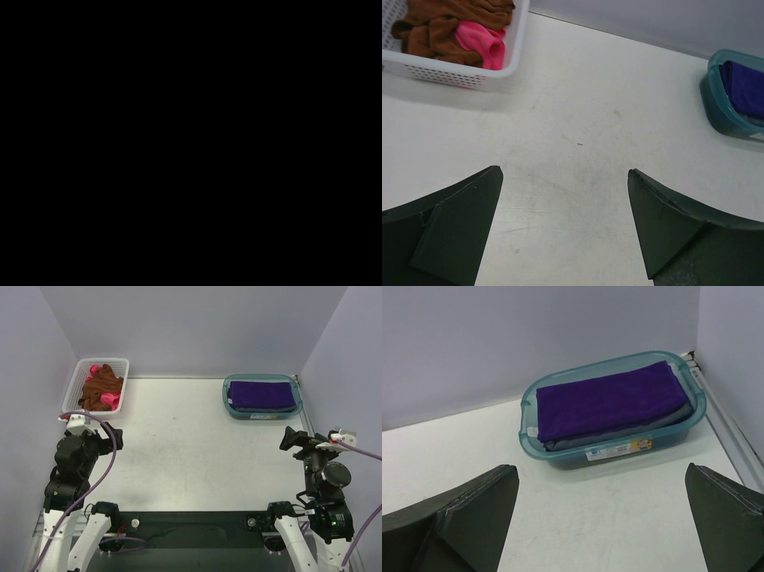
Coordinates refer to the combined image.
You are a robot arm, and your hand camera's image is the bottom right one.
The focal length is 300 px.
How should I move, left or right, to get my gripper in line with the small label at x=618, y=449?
Right.
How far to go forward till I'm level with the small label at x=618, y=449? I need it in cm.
24.4 cm.
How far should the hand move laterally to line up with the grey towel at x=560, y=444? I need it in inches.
Left: 3.0 in.
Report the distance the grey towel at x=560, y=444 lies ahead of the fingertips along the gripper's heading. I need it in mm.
257 mm.
